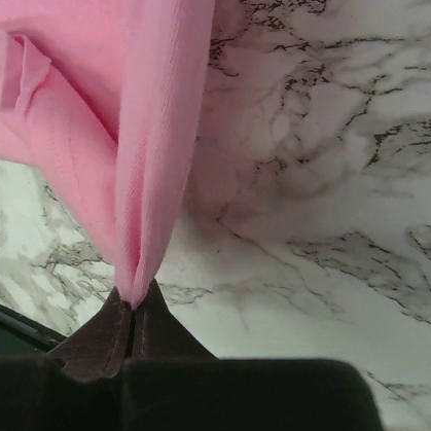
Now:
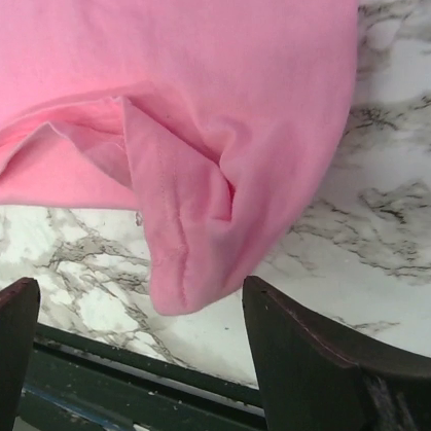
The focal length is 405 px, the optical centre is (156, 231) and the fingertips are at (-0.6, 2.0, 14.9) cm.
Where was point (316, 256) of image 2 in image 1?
[346, 298]
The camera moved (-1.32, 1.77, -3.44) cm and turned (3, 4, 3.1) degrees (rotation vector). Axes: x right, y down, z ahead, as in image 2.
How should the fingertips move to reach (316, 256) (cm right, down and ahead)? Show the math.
Same point in image 1: (346, 298)
Lens distortion: small
With the camera's turn undone = (346, 298) rotated by (-3, -4, -3.1) degrees = (318, 308)
Shift in y = 308 - 256 = 52 px
Pixels from centre = 308 - 231 = 77 px
Depth = (focal length * move down - pixels from centre * move ahead) / shift = (405 * 1.77 - 77 * (-3.44)) / 52 = (716.85 - (-264.88)) / 52 = 981.73 / 52 = 18.9 cm
Right of the camera = (x - centre x) * depth / focal length = (316 - 156) * 18.9 / 405 = 7.5 cm
Down from the camera = (y - centre y) * depth / focal length = (256 - 231) * 18.9 / 405 = 1.2 cm
Offset = (right, down, depth) - fingertips = (7.5, 1.2, 18.9) - (-0.6, 2.0, 14.9) = (8.1, -0.8, 4.0) cm
Would closing now pinch that exact spot? no
